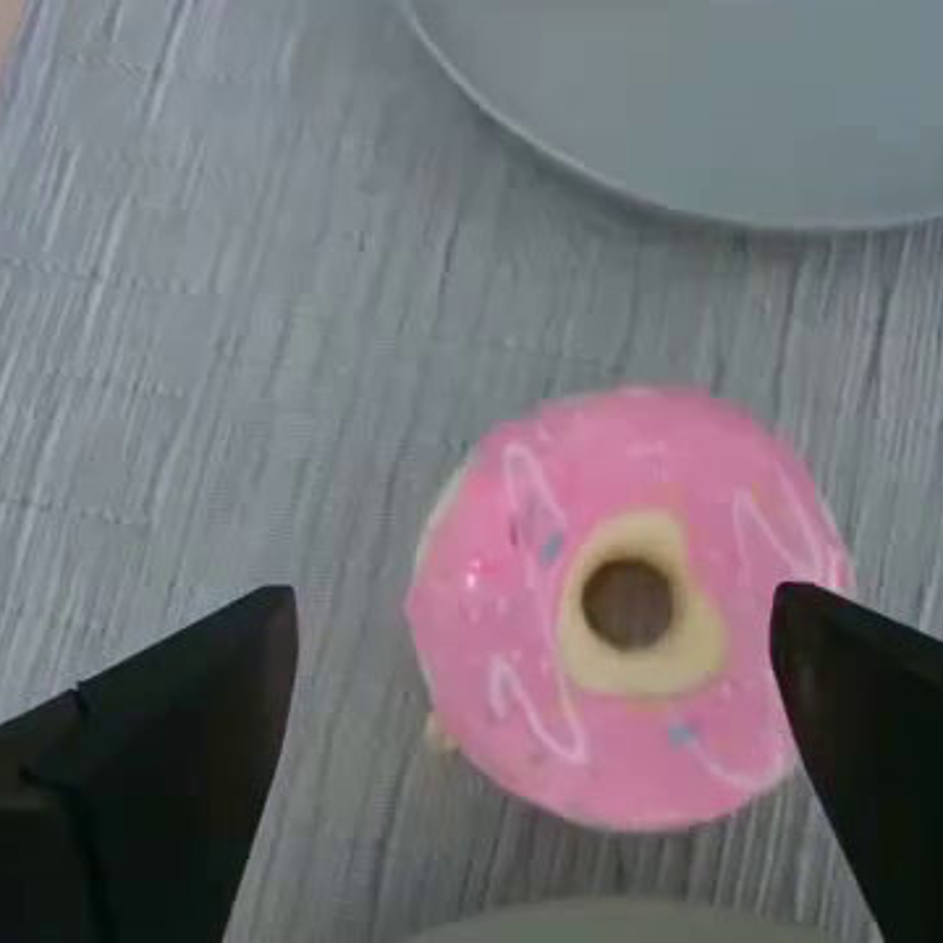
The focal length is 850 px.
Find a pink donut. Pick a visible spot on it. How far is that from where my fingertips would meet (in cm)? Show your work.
Where the fingertips would meet: pixel (543, 630), depth ≈ 11.0 cm
Pink donut: pixel (648, 457), depth ≈ 15.1 cm
Ahead = object depth - fingertip depth = 15.1 - 11.0 = 4.1 cm
Right of the fingertips ≈ 2.2 cm
Down from the fingertips ≈ -2.4 cm
Total distance = √(ahead² + right² + down²) = √(4.1² + 2.2² + (-2.4)²) = 5.2 cm
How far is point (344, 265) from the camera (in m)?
0.190
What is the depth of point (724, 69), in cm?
18.7
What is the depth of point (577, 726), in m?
0.142
